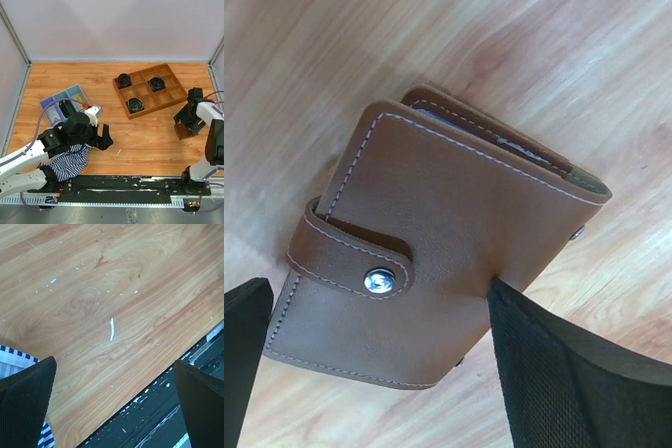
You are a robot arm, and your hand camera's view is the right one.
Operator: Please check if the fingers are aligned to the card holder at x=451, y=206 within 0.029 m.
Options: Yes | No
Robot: No
